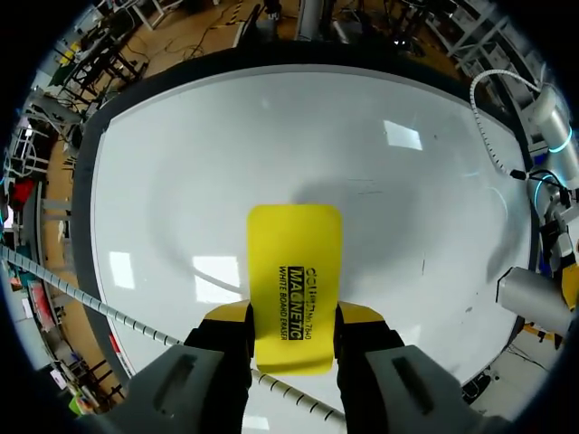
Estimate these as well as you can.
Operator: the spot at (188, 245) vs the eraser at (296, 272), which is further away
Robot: the spot at (188, 245)
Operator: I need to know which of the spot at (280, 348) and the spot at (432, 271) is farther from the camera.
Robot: the spot at (432, 271)
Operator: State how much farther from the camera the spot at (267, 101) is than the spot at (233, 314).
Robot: approximately 89 mm
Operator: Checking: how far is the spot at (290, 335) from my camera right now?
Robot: approximately 90 mm
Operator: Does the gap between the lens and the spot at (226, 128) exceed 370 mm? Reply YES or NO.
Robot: NO
